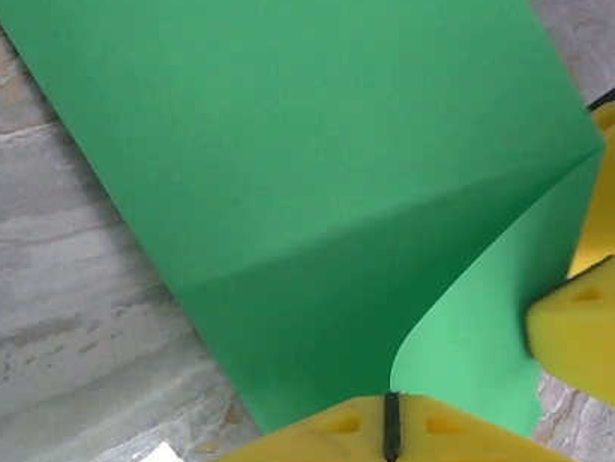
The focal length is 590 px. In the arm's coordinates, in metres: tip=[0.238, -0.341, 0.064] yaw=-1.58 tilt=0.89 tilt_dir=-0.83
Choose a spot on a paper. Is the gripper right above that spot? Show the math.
Paper: pixel (300, 104)
Spot straight below the gripper: (269, 395)
Offset right in the picture ~ -0.005 m (measured parallel to the ground, though from here the point appears right of the landing spot)
Offset up in the picture ~ 0.056 m
Picture right, in the arm's axes = (cos(yaw), sin(yaw)) = (cos(-1.58), sin(-1.58)) = (-0.009, -1.000)
Picture up, in the arm's axes = (-sin(yaw), cos(yaw)) = (1.000, -0.009)
Move = offset right * picture right + offset up * picture up = -0.005 * (-0.009, -1.000) + 0.056 * (1.000, -0.009) = (0.056, 0.004) m
Goal = tip + move = (0.238, -0.341) + (0.056, 0.004) = (0.294, -0.337) m
Length of the move = sqrt(0.056**2 + 0.004**2) = 0.056 m
Lined up (within 0.02 m)? 0.056 >= 0.02, so no
